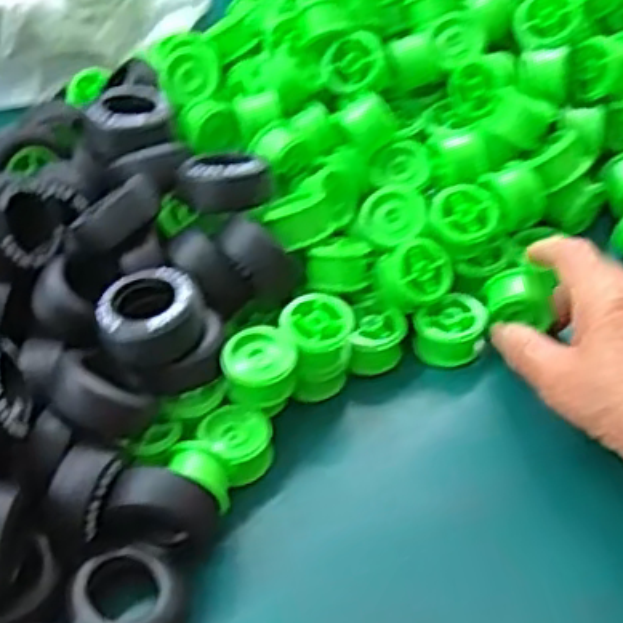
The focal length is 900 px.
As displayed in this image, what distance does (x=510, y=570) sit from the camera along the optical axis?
0.389 meters

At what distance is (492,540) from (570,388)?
0.249ft

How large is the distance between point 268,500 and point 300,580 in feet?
0.148

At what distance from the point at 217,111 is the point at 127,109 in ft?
0.163

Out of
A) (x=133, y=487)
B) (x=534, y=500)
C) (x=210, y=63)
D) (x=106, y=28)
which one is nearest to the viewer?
(x=133, y=487)

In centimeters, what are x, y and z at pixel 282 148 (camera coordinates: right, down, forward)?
(-1.6, -8.7, 49.2)

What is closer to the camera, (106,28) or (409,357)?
(409,357)

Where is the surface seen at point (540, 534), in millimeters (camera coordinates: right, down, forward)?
(103, 101, 407)

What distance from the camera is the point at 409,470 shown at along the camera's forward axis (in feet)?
1.401

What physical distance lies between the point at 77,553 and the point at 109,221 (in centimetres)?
16.4

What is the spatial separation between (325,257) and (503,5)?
0.200m

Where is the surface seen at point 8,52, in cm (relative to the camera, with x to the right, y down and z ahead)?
(-21.0, -17.9, 62.2)

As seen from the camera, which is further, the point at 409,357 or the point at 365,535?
the point at 409,357

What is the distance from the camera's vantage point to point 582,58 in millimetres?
544

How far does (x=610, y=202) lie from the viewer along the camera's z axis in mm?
542

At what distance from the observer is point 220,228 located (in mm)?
457

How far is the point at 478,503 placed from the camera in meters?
0.416

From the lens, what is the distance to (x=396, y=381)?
0.470 meters

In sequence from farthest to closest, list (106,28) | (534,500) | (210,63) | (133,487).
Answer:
1. (106,28)
2. (210,63)
3. (534,500)
4. (133,487)

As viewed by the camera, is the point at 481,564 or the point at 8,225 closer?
the point at 481,564

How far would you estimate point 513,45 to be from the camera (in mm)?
551

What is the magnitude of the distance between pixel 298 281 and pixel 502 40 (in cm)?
20.4

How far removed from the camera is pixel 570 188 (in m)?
0.517
